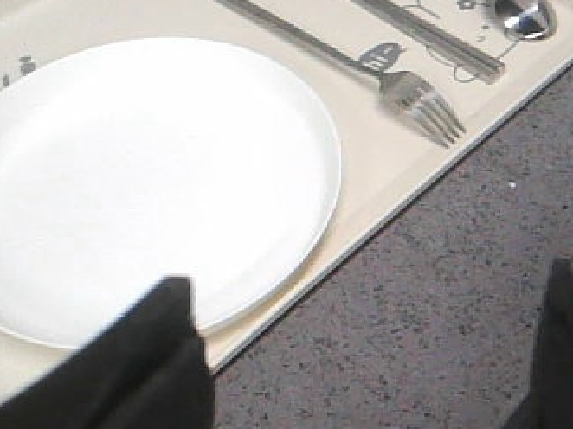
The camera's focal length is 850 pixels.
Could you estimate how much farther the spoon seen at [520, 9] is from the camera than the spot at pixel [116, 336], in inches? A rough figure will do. 15 inches
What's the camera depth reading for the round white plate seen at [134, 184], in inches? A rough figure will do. 16 inches
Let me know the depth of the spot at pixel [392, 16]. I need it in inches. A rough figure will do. 19 inches
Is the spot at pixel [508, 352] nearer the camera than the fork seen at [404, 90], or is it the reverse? the spot at pixel [508, 352]
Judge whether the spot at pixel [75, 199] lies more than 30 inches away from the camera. no
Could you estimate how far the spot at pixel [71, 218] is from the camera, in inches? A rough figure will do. 16 inches
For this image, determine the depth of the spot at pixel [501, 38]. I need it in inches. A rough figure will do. 18 inches
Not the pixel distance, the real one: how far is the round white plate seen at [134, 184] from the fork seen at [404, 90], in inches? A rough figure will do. 6 inches
